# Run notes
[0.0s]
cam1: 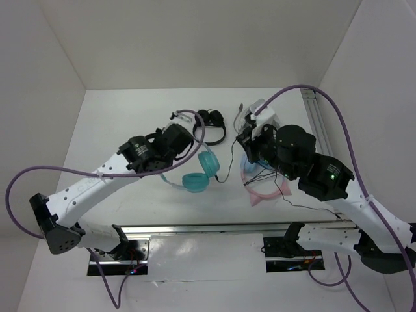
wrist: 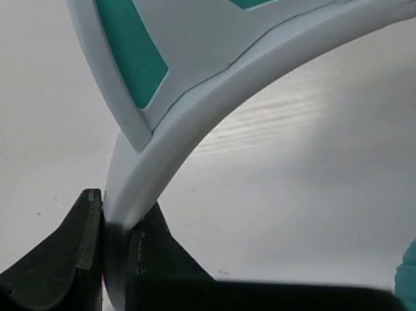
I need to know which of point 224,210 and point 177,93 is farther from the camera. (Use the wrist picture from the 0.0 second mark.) Point 224,210
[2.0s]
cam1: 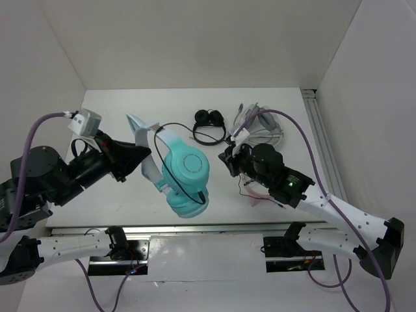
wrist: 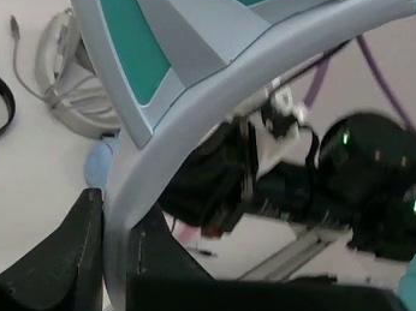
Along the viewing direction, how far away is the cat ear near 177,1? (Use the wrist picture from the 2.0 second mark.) 8.2 cm
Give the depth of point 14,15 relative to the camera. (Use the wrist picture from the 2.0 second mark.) 80.9 cm
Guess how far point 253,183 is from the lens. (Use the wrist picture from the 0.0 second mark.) 38.9 cm
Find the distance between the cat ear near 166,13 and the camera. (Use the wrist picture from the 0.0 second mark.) 8.3 cm
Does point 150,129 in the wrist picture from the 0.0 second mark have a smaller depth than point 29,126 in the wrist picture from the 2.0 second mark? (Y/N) Y
